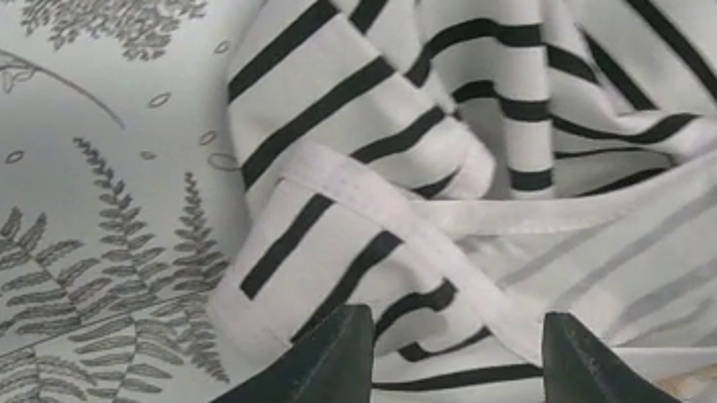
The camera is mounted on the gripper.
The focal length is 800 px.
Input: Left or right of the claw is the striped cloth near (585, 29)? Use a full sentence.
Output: The lateral correction needed for the striped cloth near (585, 29) is to the right.
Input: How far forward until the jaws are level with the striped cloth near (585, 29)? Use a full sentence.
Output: Counting only the direction the gripper points, the striped cloth near (585, 29) is ahead of the jaw tips by 10.3 centimeters.
